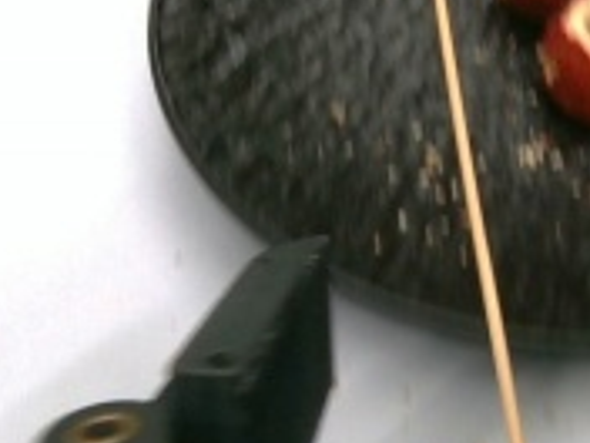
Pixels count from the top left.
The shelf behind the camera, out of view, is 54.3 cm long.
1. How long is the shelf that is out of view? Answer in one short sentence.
The shelf is 54.3 cm long.
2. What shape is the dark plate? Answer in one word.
Round
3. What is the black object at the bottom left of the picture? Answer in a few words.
Part of the gripper
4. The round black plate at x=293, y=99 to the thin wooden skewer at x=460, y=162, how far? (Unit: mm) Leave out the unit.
43
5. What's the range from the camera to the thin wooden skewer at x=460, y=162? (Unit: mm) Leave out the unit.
165
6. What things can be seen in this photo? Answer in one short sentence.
A dark plate, a thin wooden stick, some red food pieces, a white surface and part of a black gripper are in view.
